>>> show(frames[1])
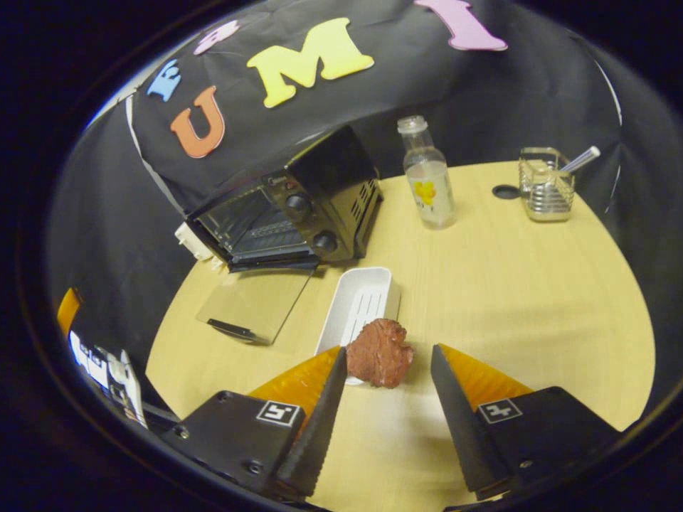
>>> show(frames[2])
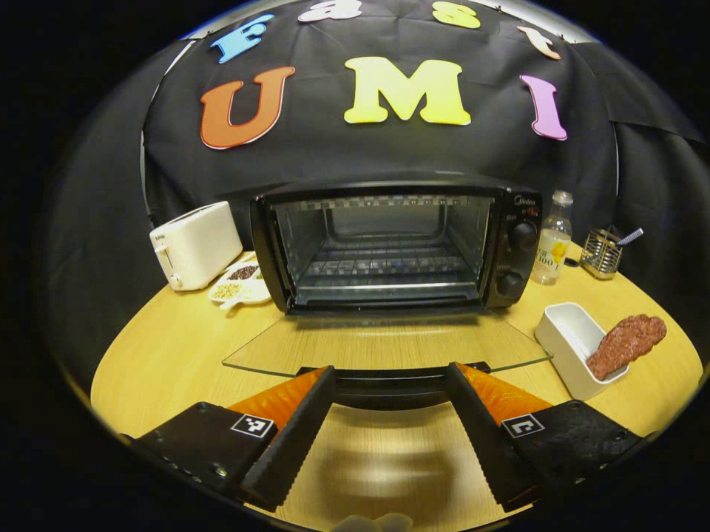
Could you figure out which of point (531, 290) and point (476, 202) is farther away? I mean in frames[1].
point (476, 202)
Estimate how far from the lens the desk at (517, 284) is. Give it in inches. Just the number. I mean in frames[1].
8.0
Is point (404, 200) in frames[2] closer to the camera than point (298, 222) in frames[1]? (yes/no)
Yes.
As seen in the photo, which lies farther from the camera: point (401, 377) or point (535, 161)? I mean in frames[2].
point (535, 161)
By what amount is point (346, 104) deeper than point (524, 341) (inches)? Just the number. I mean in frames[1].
13.7
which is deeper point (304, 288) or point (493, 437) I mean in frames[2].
point (304, 288)
